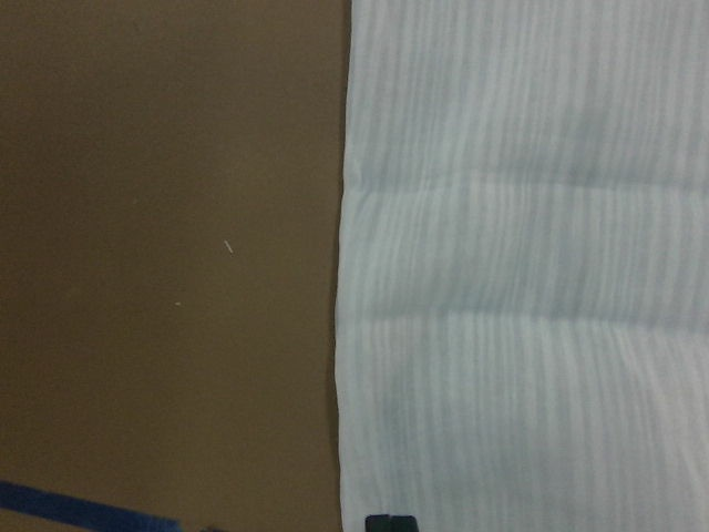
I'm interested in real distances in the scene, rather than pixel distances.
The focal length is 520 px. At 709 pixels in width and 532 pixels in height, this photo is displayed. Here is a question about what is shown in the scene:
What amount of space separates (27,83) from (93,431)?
0.440 ft

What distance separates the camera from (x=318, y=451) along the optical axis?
171 millimetres

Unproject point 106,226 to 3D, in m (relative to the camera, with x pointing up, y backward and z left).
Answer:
(0.015, -0.188, 0.091)

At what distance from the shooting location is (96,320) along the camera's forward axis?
0.612ft

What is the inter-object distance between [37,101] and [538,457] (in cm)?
21.7

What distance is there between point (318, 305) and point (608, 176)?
0.100 m

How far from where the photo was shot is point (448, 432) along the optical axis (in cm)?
15.9

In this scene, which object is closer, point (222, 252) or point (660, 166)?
point (660, 166)

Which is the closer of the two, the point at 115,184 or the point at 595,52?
the point at 595,52

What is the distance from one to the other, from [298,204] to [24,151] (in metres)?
0.110

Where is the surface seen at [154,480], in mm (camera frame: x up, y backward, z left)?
(-74, -179, 70)

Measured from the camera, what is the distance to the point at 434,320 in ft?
0.544

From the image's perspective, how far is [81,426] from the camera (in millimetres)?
185

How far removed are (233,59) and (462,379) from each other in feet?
0.444

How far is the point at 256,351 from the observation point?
0.176 meters

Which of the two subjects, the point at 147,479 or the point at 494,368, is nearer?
the point at 494,368

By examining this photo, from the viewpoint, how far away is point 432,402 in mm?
162

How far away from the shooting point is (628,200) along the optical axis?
0.158 m

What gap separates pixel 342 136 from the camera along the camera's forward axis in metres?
0.175

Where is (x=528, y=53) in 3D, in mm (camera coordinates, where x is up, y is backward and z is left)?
(69, -165, -56)

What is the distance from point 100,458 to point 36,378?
3.9cm
